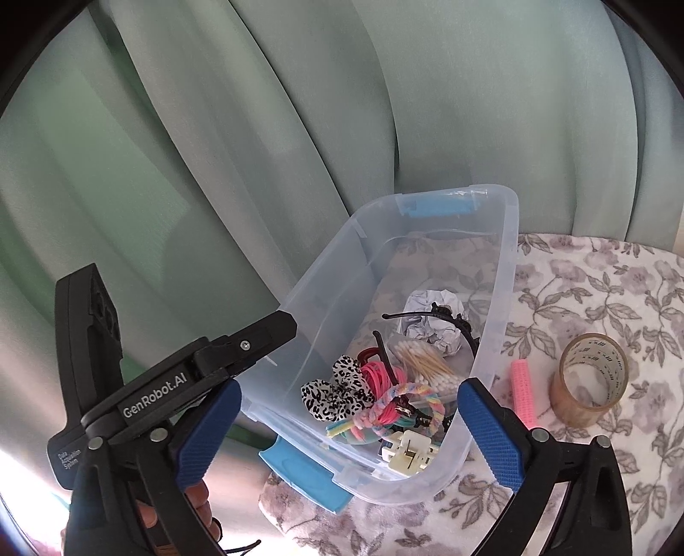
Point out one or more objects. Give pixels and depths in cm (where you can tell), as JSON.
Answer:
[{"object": "pink hair roller", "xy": [524, 396], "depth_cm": 21.0}, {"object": "table", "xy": [599, 291]}, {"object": "clear plastic container", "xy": [509, 265]}]

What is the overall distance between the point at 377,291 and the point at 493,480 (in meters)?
0.351

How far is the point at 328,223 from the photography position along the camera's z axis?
38.4 centimetres

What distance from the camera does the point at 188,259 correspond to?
0.323 meters

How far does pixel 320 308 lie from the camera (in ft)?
0.963

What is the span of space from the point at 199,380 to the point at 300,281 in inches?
7.95

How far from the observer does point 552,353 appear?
23.7cm

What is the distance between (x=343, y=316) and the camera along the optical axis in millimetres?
327

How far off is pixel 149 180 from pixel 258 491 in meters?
0.453

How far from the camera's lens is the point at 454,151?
297 millimetres

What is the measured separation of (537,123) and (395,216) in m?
0.246

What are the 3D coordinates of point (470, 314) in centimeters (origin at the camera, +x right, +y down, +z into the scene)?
(17.3, 1.8, 33.9)

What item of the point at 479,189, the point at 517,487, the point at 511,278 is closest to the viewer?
the point at 517,487

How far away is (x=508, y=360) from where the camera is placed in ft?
0.873

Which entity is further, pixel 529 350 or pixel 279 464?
pixel 529 350

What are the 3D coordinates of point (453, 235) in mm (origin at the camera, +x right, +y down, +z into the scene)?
(138, -85, 313)

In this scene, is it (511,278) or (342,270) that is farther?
(342,270)

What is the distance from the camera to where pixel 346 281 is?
323 mm
